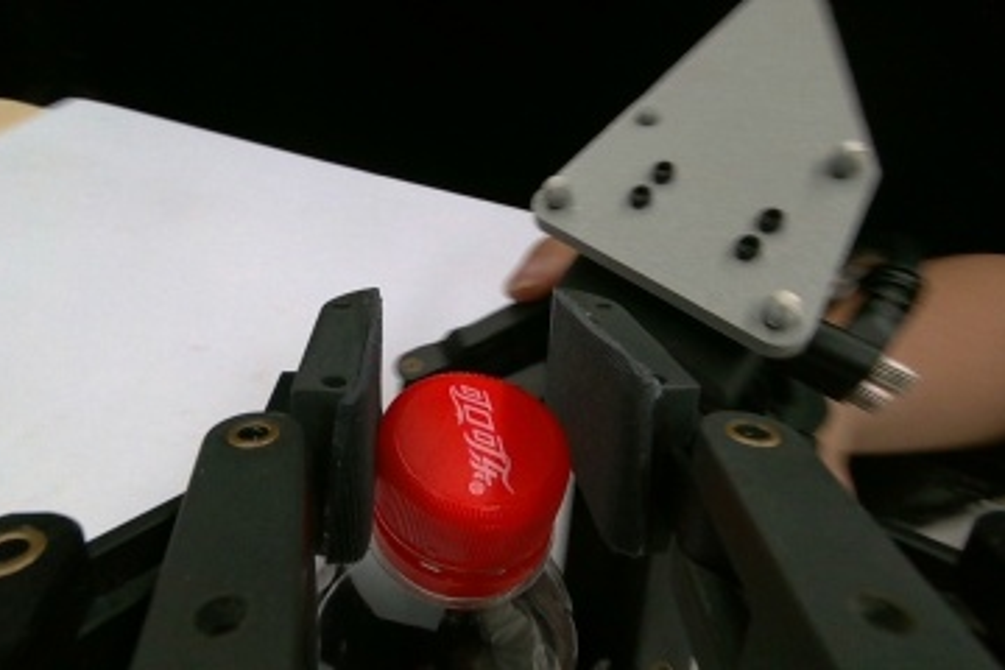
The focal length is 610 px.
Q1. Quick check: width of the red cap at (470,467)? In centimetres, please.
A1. Roughly 2.9cm.

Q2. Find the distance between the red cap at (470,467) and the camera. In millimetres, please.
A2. It's 95mm away.

